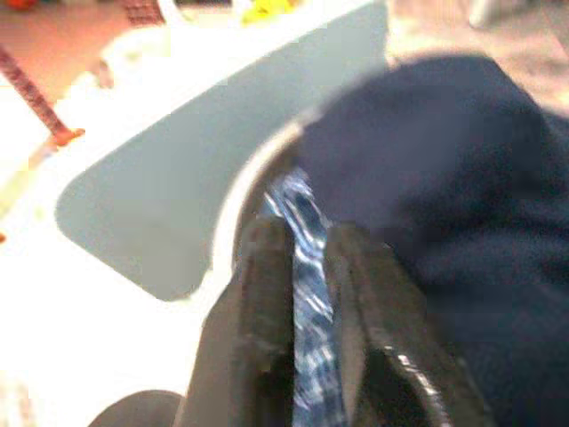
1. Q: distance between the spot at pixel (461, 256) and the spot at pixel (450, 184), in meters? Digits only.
0.024
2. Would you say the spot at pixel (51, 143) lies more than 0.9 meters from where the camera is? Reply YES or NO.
YES
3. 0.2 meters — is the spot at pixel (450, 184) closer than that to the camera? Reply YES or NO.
YES
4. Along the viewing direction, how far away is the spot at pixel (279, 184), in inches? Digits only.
9.9
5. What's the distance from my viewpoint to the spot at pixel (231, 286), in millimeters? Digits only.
69
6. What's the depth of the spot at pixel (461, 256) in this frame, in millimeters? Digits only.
115
